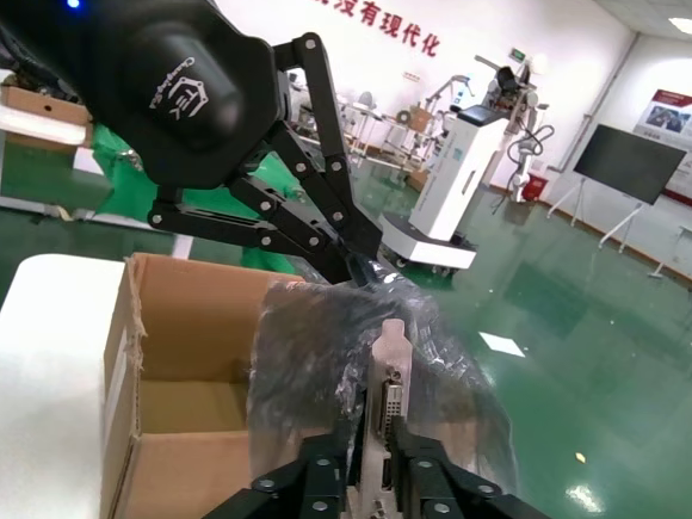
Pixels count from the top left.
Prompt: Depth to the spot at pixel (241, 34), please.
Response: From the lens, the spot at pixel (241, 34) is about 0.6 feet away.

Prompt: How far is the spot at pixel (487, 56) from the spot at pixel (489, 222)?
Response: As the crow flies, the spot at pixel (487, 56) to the spot at pixel (489, 222) is 7.3 feet.

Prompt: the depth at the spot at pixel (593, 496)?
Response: The distance from the camera to the spot at pixel (593, 496) is 6.0 feet.

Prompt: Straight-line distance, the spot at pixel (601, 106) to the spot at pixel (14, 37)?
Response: Going straight from the spot at pixel (601, 106) to the spot at pixel (14, 37) covers 25.1 feet.

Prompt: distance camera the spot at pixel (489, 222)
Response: The spot at pixel (489, 222) lies at roughly 18.1 feet from the camera.

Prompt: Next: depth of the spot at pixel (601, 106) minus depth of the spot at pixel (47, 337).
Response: From the camera, the spot at pixel (601, 106) is more distant than the spot at pixel (47, 337) by 19.6 feet.

